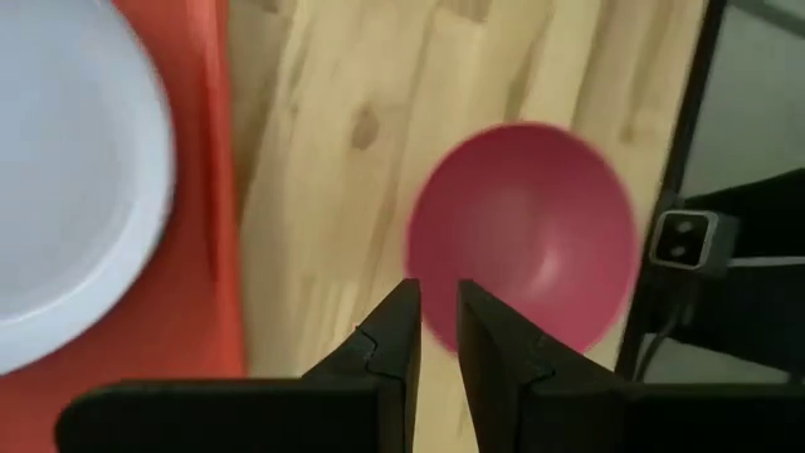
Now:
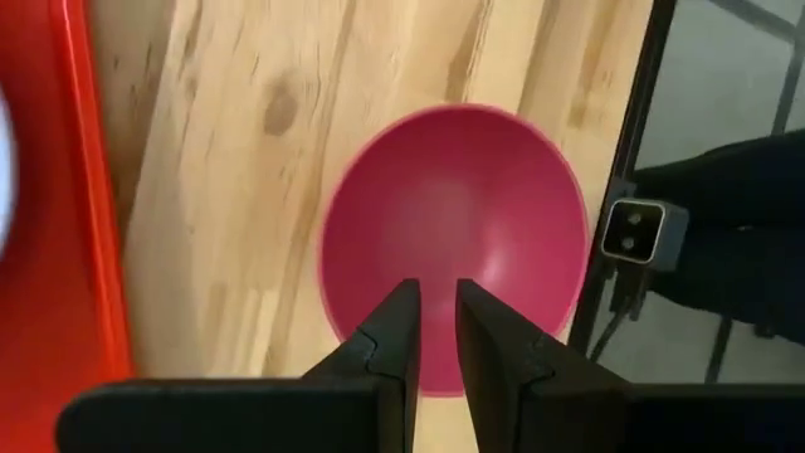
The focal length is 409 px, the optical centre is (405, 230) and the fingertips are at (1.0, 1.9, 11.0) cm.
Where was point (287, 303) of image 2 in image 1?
[364, 294]
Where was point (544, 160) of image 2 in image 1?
[597, 175]
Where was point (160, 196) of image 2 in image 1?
[265, 200]
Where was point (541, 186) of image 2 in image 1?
[595, 198]
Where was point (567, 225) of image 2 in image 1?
[618, 235]
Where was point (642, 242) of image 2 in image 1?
[690, 250]
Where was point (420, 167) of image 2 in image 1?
[485, 177]
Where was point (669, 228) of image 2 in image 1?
[717, 235]
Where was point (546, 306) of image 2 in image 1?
[598, 304]
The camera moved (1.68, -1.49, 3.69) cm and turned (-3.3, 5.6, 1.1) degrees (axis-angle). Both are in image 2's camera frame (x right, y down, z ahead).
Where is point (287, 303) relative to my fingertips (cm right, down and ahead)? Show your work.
In image 1: (364, 294)
Lens distortion: small
Corrected for the turn = (364, 294) rotated by (3.3, -5.6, -1.1) degrees = (325, 272)
Shift in x = 325 - 287 = 38 px
Pixels from centre = 325 - 405 = -80 px
Depth = (focal length * move right - pixels from centre * move ahead) / shift = (409 * 1.68 - (-80) * 3.69) / 38 = (687.12 - (-295.2)) / 38 = 982.32 / 38 = 25.9 cm
Right of the camera = (x - centre x) * depth / focal length = (287 - 405) * 25.9 / 409 = -7.5 cm
Down from the camera = (y - centre y) * depth / focal length = (303 - 230) * 25.9 / 409 = 4.6 cm
From the fingertips = (right, down, depth) - fingertips = (-7.5, 4.6, 25.9) - (1.0, 1.9, 11.0) = (-8.5, 2.7, 14.9) cm
Between the fingers? no
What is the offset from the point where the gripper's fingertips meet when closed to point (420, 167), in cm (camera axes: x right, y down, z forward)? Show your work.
In image 1: (485, 177)
Lens distortion: small
Corrected for the turn = (485, 177) rotated by (3.3, -5.6, -1.1) degrees = (443, 153)
Shift in x = 443 - 420 = 23 px
Pixels from centre = 443 - 405 = 38 px
Depth = (focal length * move right - pixels from centre * move ahead) / shift = (409 * 1.68 - 38 * 3.69) / 23 = (687.12 - 140.22) / 23 = 546.9 / 23 = 23.8 cm
Right of the camera = (x - centre x) * depth / focal length = (420 - 405) * 23.8 / 409 = 0.9 cm
Down from the camera = (y - centre y) * depth / focal length = (167 - 230) * 23.8 / 409 = -3.7 cm
From the fingertips = (right, down, depth) - fingertips = (0.9, -3.7, 23.8) - (1.0, 1.9, 11.0) = (-0.1, -5.6, 12.8) cm
Between the fingers? no
